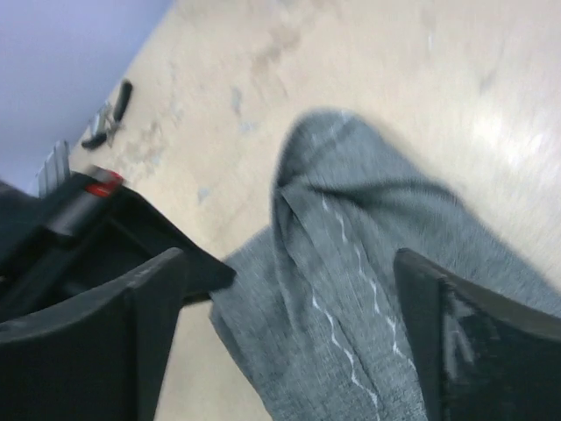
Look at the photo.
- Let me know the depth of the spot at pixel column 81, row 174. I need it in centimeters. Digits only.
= 19.1
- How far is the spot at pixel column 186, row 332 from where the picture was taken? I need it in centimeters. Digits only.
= 29.3
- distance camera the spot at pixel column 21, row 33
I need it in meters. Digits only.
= 0.523
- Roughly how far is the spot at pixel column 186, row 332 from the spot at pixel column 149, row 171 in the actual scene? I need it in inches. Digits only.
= 7.8
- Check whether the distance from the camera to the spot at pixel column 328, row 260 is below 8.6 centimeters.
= no
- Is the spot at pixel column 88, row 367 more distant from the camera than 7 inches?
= no
